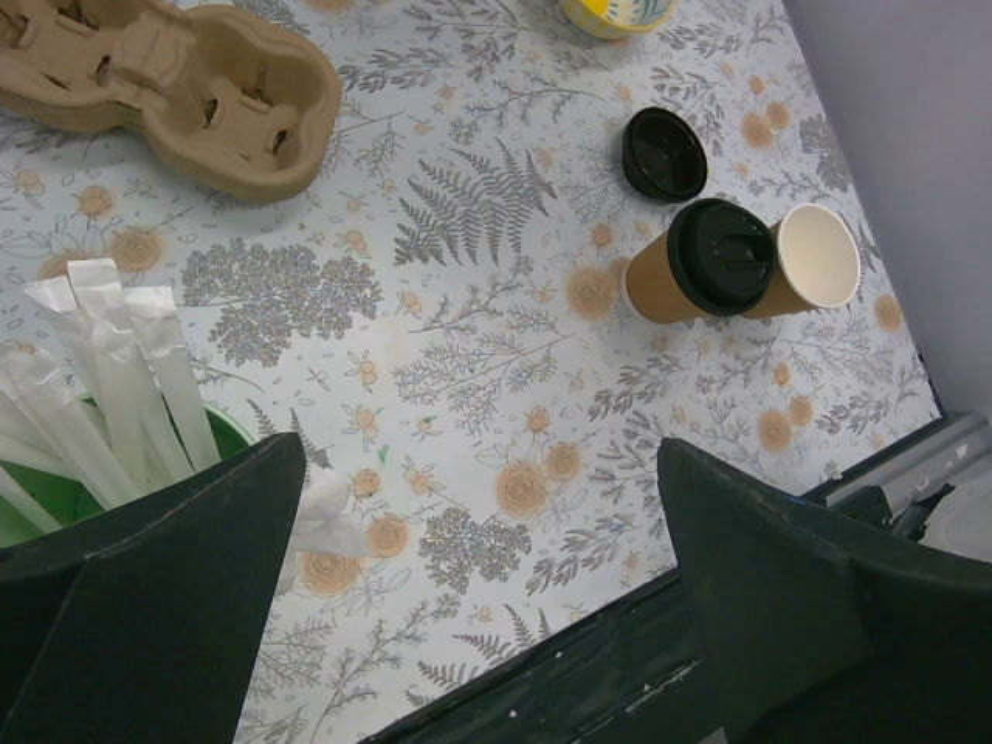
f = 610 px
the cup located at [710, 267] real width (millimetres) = 80
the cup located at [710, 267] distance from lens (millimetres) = 422
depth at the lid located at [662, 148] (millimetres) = 551
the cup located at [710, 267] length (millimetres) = 113
